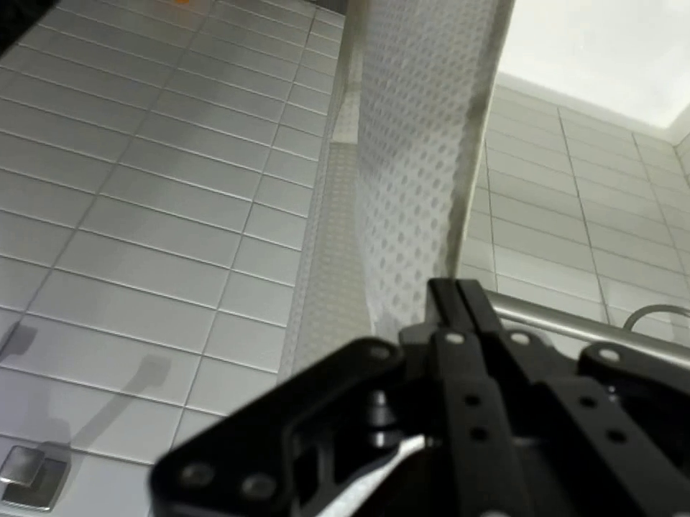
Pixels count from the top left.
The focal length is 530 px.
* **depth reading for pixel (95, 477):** 576 millimeters
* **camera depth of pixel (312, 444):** 97 millimeters
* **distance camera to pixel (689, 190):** 1383 millimeters
